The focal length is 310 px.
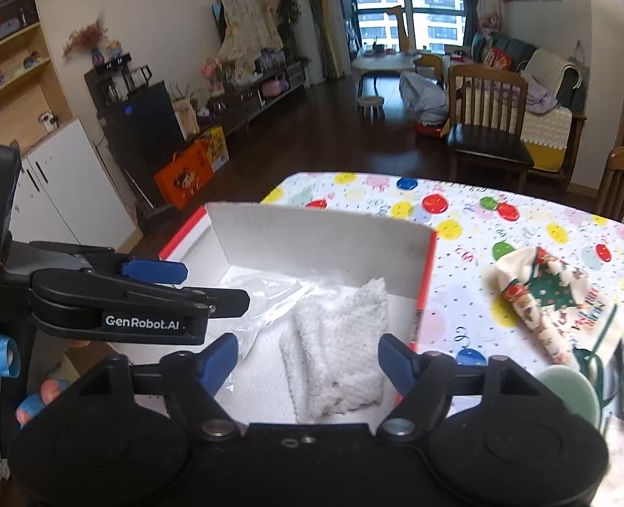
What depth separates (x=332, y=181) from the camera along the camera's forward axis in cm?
56.6

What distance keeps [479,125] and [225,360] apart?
1799 mm

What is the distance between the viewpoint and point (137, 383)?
73 mm

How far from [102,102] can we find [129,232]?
0.994 meters

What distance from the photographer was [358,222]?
0.310 meters

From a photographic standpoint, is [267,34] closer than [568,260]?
No

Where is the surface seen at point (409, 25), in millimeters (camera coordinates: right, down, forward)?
(1408, -3323, 3384)

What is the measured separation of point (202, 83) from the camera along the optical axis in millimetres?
2571

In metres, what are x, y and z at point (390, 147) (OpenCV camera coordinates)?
(0.603, -0.823, 2.218)

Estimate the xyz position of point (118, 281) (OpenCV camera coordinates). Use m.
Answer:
(-0.089, 0.012, 0.121)

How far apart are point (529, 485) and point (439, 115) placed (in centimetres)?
246.8

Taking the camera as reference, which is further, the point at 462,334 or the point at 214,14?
the point at 214,14

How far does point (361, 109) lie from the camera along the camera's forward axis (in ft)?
9.567

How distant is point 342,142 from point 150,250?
1.663 m

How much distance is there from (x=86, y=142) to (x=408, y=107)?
92.31 inches

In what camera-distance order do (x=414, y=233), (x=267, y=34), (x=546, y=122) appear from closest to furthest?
(x=414, y=233) < (x=546, y=122) < (x=267, y=34)

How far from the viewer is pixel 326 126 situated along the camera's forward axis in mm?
2717

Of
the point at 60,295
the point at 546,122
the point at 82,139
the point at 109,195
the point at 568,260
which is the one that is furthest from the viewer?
the point at 109,195

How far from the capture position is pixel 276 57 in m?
3.375

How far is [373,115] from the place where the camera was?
276.5 cm

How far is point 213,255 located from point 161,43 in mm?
2706

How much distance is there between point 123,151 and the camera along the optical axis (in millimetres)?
1824

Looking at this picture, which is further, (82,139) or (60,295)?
(82,139)
